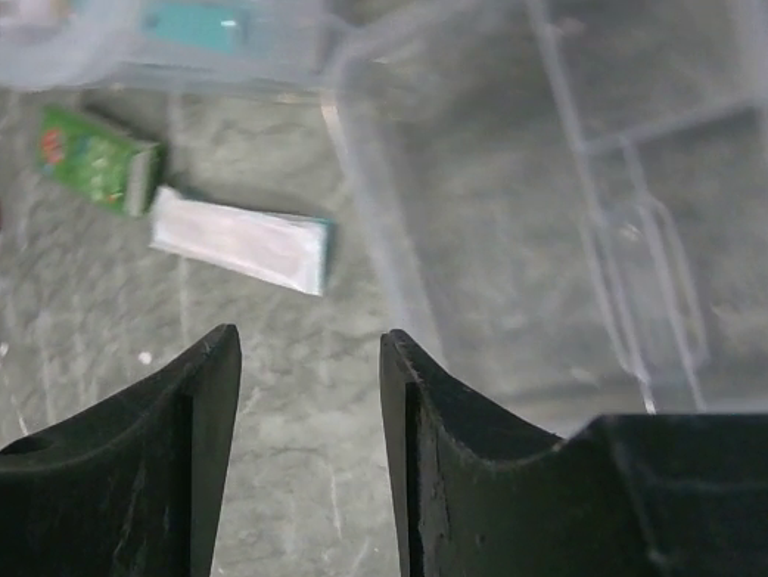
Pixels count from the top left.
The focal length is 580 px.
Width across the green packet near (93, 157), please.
33 mm.
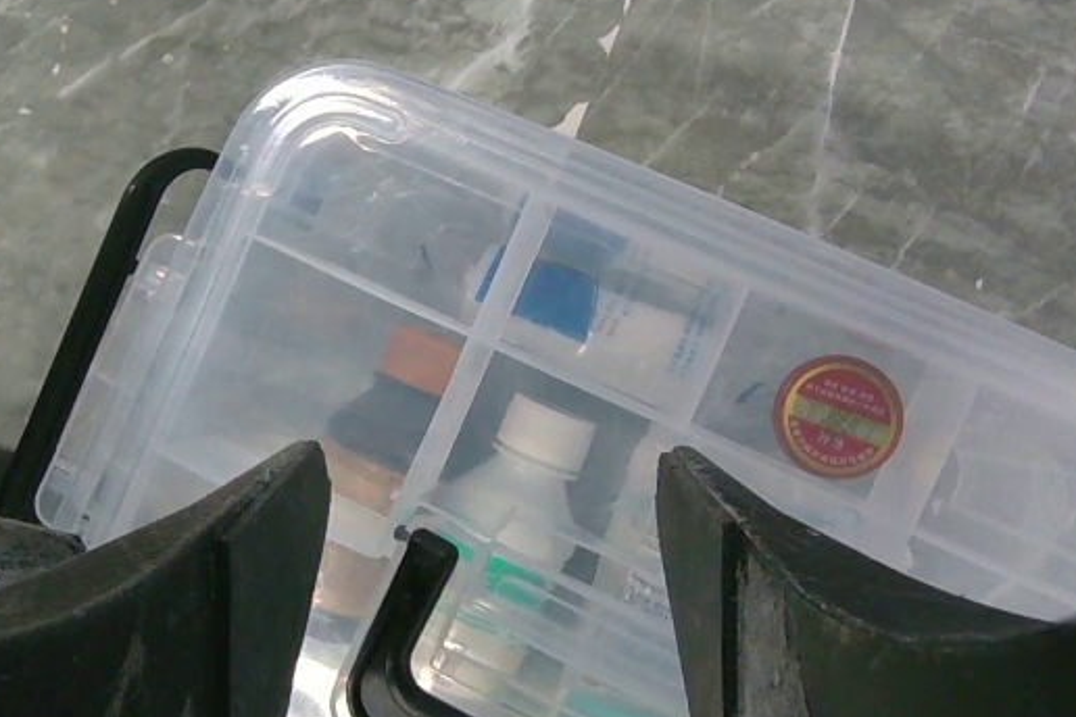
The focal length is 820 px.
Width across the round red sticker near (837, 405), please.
23 mm.
